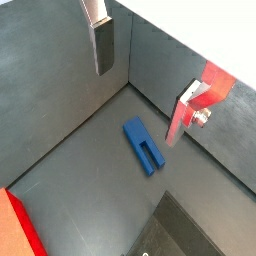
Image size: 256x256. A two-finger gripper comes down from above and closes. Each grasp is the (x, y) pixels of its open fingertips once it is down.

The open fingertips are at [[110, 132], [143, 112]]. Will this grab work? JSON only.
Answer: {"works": false, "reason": "slips"}

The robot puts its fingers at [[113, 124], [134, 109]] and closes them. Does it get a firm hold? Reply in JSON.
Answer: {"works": false, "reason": "misses"}

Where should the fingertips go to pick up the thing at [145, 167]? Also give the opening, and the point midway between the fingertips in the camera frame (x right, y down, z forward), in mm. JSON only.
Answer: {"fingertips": [[129, 154], [154, 137]], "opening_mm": 60, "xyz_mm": [36, 26, 327]}

